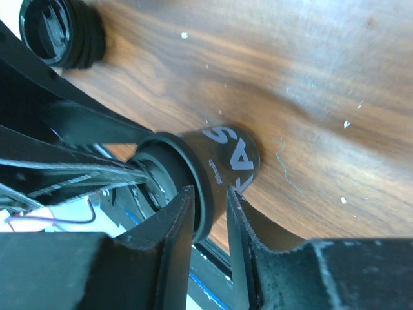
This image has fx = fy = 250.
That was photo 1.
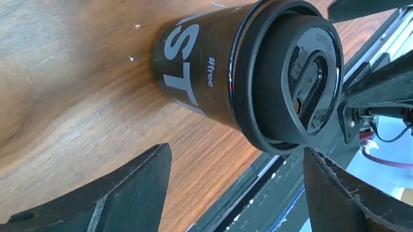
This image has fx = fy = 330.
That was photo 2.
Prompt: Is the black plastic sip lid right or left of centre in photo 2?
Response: Right.

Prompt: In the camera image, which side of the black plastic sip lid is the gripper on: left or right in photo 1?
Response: Right.

